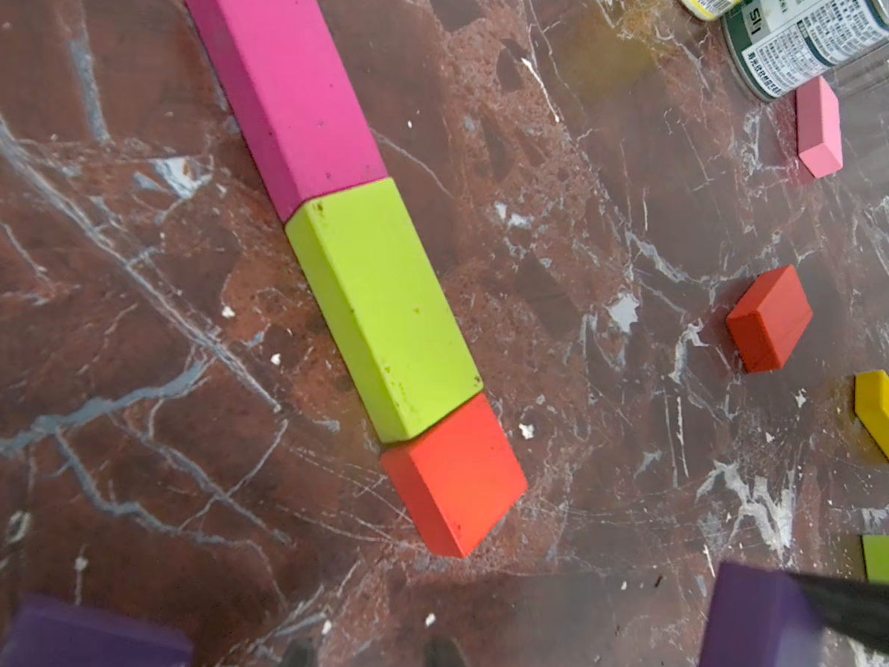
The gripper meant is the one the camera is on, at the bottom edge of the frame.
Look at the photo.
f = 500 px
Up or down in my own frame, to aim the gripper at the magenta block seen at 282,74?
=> Up
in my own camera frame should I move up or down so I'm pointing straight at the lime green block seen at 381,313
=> Up
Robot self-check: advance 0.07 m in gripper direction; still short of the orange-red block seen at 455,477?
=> No
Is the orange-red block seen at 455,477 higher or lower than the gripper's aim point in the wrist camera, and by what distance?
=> Up by 0.010 m
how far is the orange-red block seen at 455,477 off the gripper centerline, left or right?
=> Right by 0.021 m
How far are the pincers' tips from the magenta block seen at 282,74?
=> 0.125 m
